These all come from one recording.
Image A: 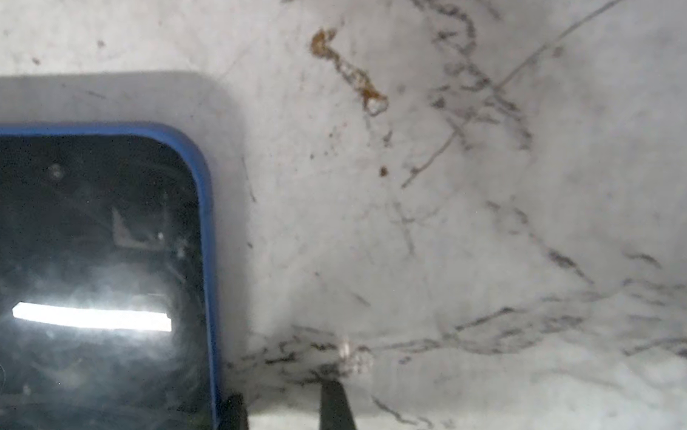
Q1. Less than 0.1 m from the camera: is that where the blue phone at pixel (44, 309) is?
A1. yes

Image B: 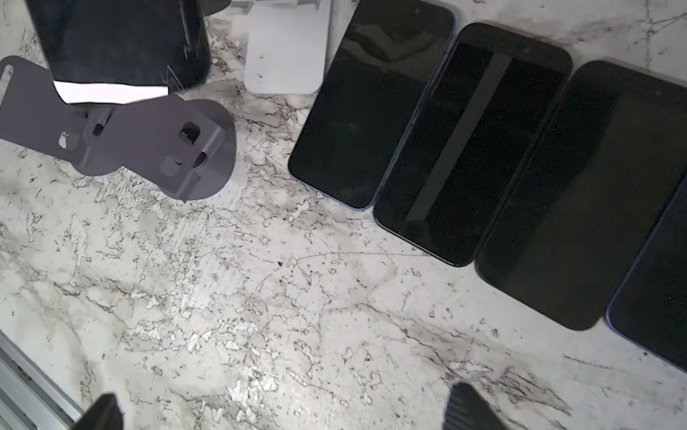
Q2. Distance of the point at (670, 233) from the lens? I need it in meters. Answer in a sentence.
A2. The camera depth at the point at (670, 233) is 0.278 m.

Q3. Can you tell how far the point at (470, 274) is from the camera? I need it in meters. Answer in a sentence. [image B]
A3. The picture puts the point at (470, 274) at a depth of 0.297 m.

